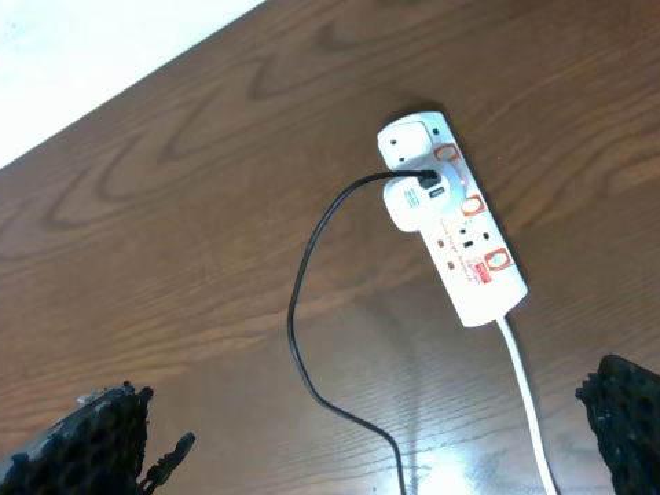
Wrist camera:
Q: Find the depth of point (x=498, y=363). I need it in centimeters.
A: Estimated at 41.3 cm.
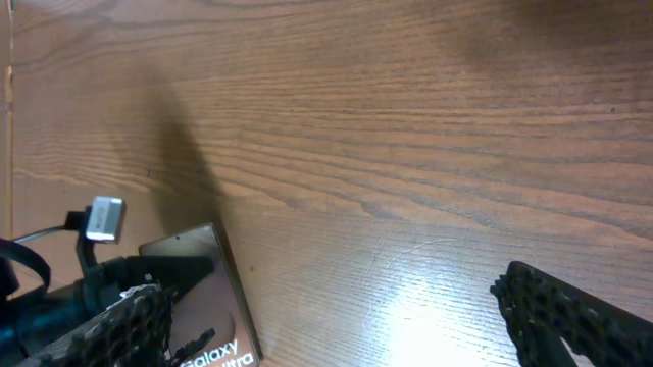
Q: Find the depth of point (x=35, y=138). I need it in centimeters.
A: Estimated at 60.1 cm.
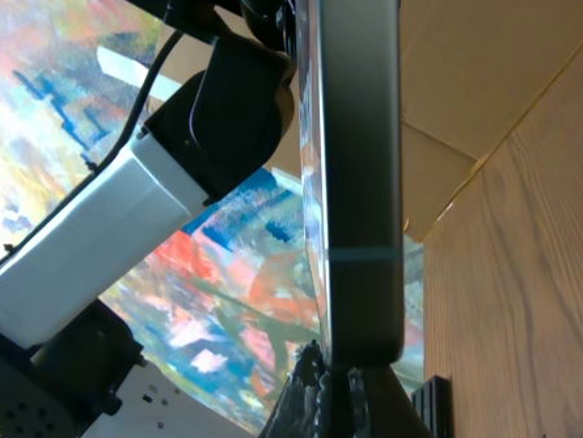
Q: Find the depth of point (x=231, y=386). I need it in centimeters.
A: Estimated at 137.5 cm.
